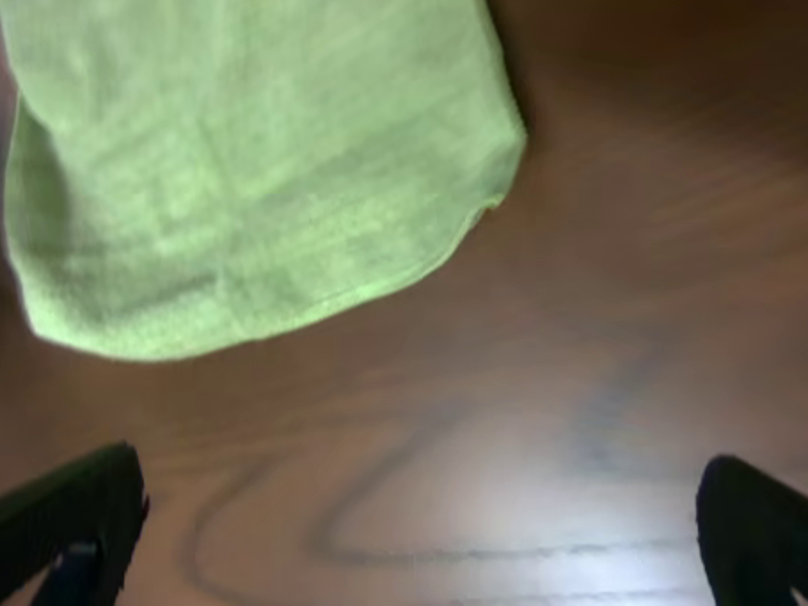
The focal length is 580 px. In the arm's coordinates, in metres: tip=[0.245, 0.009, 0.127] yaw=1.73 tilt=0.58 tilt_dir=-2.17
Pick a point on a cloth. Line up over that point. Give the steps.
Cloth: at (270, 135)
Going straight down, the gripper lands at: (573, 364)
Gap right in the image ≈ -0.137 m
Gap up in the image ≈ 0.095 m
Image right, in the arm's axes = (cos(yaw), sin(yaw)) = (cos(1.73), sin(1.73)) = (-0.159, 0.987)
Image up, in the arm's axes = (-sin(yaw), cos(yaw)) = (-0.987, -0.159)
Move = gap right × image right + gap up × image up = -0.137 × (-0.159, 0.987) + 0.095 × (-0.987, -0.159) = (-0.072, -0.150) m
New position = tip + move = (0.245, 0.009) + (-0.072, -0.150) = (0.173, -0.141) m
Length of the move = √((-0.072)² + (-0.150)²) = 0.166 m
Lined up to begin with (within 0.02 m)? 0.166 ≥ 0.02, so no
